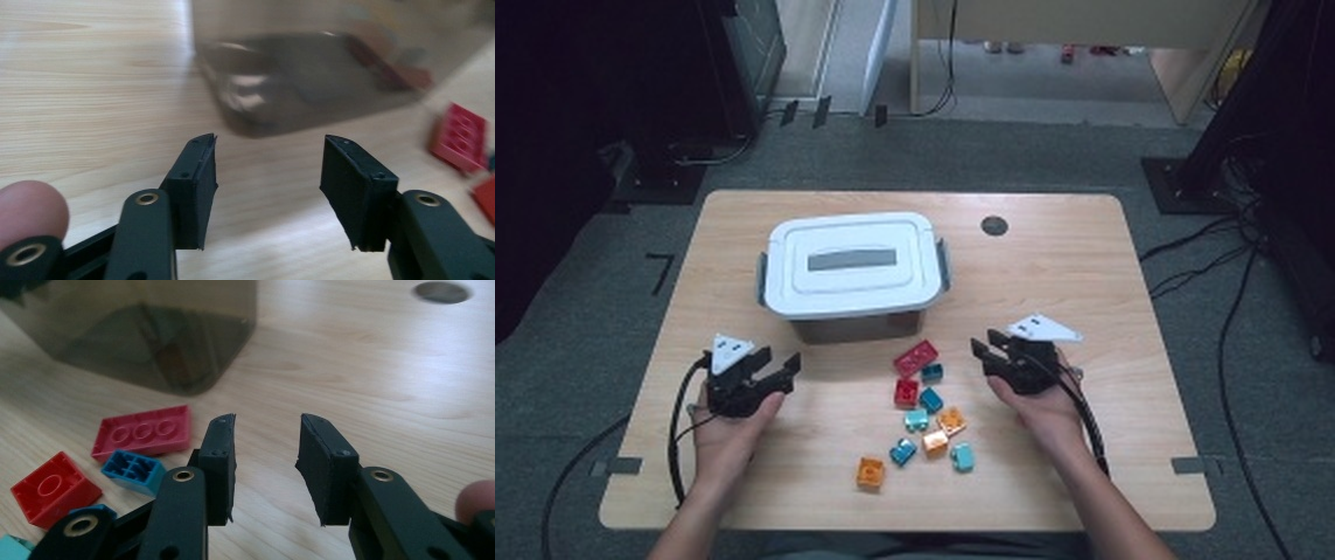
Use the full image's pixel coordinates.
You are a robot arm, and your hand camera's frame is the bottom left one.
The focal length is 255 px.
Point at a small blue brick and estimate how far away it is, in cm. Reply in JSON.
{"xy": [133, 470], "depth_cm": 15.4}
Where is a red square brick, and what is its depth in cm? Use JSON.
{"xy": [53, 489], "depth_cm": 15.7}
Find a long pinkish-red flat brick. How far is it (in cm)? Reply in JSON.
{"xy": [144, 431], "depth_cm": 17.9}
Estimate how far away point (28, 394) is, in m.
0.234
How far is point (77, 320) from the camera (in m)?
0.177
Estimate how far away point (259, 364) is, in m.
0.219
